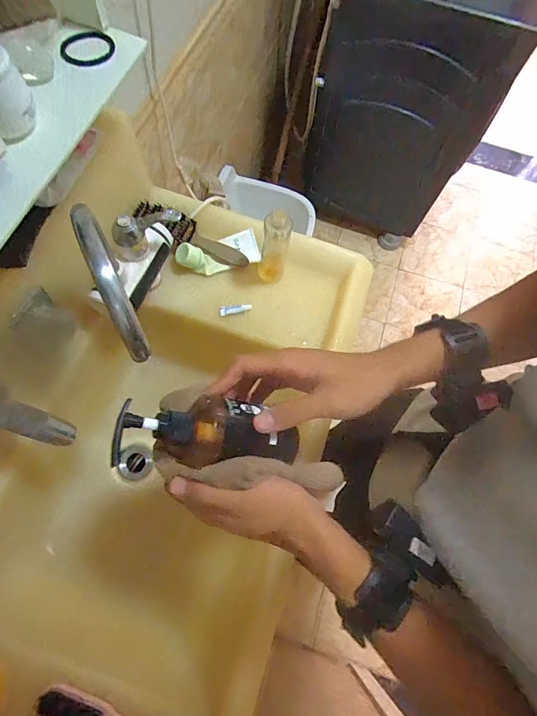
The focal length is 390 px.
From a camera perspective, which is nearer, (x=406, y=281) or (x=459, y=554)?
(x=459, y=554)

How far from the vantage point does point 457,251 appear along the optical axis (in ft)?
5.69

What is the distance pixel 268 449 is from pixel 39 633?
0.43 metres

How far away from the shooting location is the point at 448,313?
161.3cm

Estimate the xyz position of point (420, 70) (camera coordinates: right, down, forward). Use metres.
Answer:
(0.429, -0.810, 1.085)

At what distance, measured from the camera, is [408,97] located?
1.16 meters

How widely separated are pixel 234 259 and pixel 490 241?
1.56 metres

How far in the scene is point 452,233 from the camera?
5.784ft

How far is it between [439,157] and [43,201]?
1320 mm

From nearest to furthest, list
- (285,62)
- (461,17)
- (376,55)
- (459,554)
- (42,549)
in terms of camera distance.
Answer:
(459,554) → (42,549) → (461,17) → (376,55) → (285,62)

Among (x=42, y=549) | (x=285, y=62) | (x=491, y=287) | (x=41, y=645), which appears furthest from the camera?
(x=491, y=287)

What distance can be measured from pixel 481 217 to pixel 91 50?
5.929 ft

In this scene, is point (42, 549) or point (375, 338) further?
point (375, 338)

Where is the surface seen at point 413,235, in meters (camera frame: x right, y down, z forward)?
(0.642, -0.545, 1.720)

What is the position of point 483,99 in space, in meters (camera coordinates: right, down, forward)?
(0.618, -0.742, 1.111)

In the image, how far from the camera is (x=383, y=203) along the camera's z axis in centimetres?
157.9

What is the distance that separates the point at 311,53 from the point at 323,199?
1.694 feet

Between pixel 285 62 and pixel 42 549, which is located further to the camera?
pixel 285 62

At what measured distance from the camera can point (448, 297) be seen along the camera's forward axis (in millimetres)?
1635

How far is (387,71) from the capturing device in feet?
3.67

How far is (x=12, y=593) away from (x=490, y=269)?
6.267 feet

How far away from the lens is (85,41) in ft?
1.45

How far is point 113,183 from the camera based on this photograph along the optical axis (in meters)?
0.61
